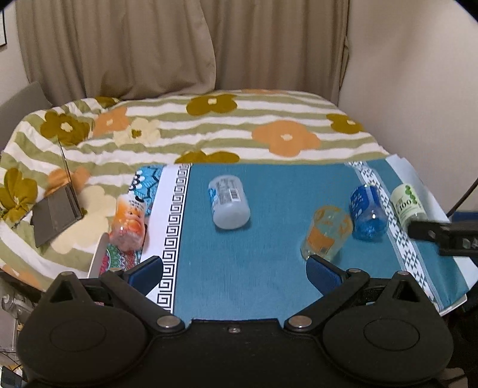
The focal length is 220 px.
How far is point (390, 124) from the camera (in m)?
0.91
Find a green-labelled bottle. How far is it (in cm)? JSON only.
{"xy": [407, 203], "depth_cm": 34.5}
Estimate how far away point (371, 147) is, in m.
0.81
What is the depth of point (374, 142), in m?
0.84
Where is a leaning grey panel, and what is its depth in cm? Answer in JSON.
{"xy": [55, 215], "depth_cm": 61.0}
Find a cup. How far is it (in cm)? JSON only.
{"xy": [326, 233], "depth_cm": 27.8}
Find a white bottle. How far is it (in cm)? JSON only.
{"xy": [228, 201], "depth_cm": 33.9}
